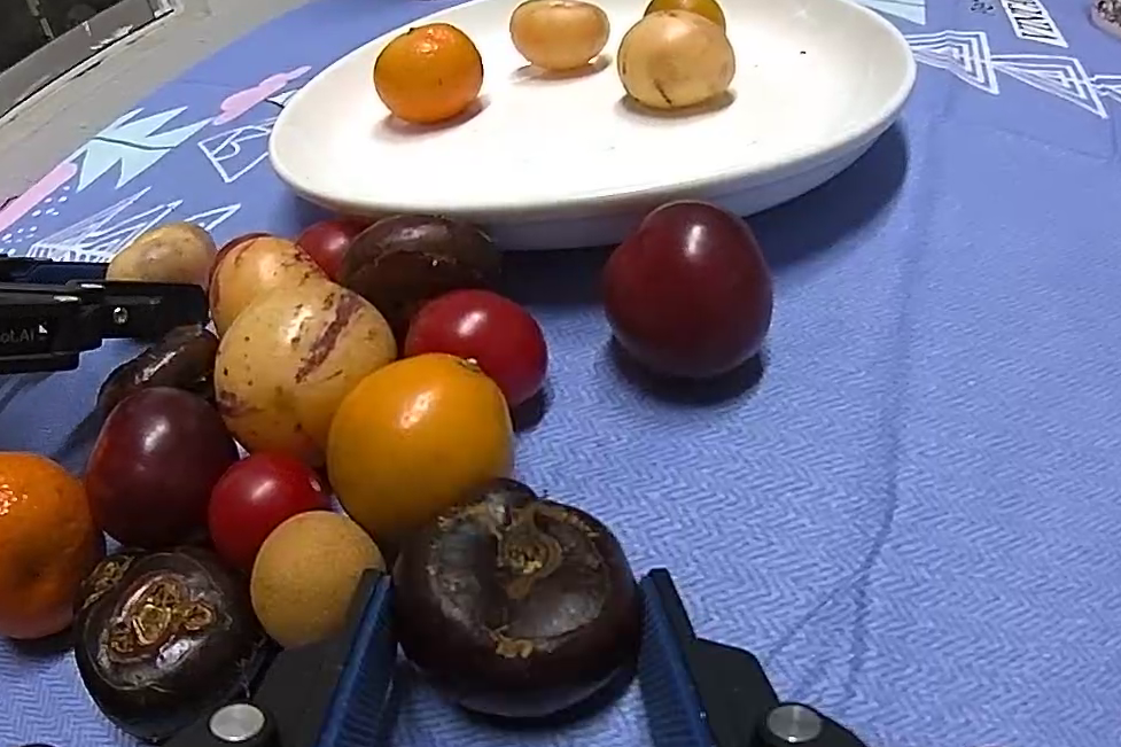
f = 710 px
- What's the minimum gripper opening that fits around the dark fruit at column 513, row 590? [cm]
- 3.9 cm.
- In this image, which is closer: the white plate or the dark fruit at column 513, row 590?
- The dark fruit.
